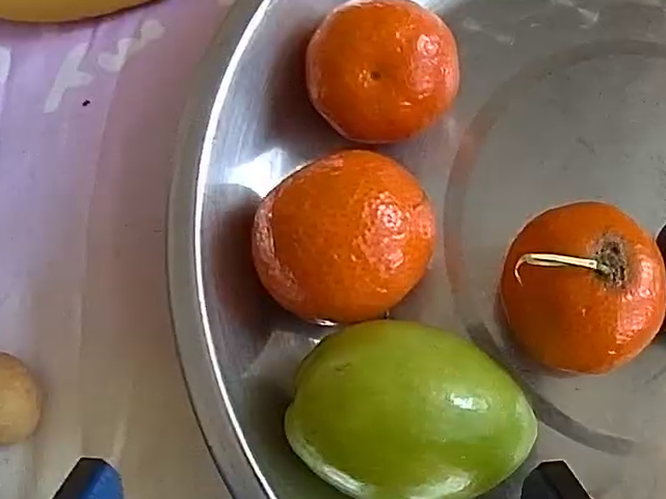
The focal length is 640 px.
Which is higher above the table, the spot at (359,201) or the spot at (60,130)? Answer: spot at (359,201)
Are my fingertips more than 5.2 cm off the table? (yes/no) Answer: No
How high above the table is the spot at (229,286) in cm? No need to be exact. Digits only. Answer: 2
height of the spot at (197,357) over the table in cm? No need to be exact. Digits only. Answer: 3
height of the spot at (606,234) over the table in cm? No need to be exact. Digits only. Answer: 3
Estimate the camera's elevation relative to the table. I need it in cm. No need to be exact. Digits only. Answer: 15
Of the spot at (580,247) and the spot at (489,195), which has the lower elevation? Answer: spot at (489,195)
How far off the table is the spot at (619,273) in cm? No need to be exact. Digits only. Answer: 3
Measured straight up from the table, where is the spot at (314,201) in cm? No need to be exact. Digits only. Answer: 3
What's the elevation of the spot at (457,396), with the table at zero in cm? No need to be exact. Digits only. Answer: 3
